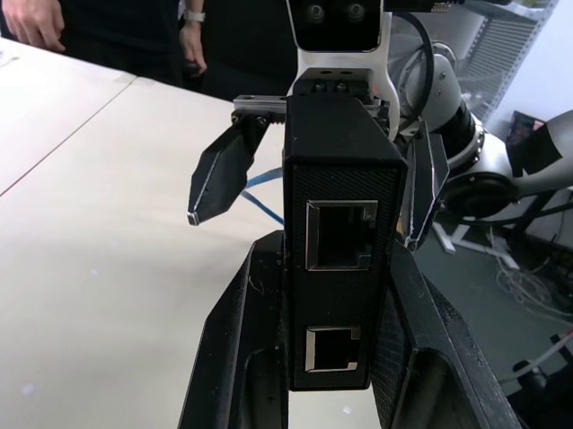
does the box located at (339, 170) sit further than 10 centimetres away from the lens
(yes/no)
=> No
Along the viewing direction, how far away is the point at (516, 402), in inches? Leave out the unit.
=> 16.8
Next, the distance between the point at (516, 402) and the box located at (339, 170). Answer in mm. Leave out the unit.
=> 514
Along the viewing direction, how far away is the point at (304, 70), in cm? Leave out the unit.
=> 16.5
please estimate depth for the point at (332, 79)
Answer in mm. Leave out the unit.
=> 156
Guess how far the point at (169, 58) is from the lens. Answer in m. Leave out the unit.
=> 0.856
